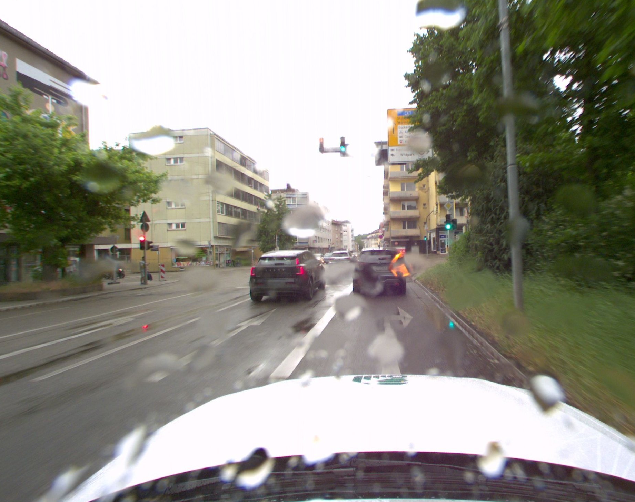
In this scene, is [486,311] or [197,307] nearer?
[486,311]

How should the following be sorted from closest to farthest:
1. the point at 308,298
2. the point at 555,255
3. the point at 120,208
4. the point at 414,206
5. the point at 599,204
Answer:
the point at 599,204
the point at 555,255
the point at 308,298
the point at 120,208
the point at 414,206

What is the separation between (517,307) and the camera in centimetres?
446

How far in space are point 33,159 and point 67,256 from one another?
15.7 feet

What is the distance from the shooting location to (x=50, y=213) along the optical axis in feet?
56.1

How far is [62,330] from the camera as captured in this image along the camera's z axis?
313 inches

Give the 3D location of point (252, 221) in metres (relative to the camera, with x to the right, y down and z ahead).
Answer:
(-11.05, -5.35, 63.28)

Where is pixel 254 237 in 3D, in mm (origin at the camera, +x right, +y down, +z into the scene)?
(-10776, -2439, 63812)

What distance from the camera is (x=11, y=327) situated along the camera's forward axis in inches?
355

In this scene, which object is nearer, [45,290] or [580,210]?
[580,210]

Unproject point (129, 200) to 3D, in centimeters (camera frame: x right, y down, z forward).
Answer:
(-829, -225, 1693)

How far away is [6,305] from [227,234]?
38.5m

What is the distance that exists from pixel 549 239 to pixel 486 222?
284 centimetres

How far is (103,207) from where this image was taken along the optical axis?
2021 centimetres

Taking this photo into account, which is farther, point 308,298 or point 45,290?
point 45,290

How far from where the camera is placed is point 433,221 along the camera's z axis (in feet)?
151

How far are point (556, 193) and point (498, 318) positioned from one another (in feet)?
13.3

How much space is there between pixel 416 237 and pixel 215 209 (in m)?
29.6

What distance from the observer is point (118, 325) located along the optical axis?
8149mm

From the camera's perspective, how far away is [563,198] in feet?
22.4

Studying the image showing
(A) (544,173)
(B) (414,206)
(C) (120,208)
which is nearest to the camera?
(A) (544,173)

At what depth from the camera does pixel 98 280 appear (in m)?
19.2

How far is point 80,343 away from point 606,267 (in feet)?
29.8
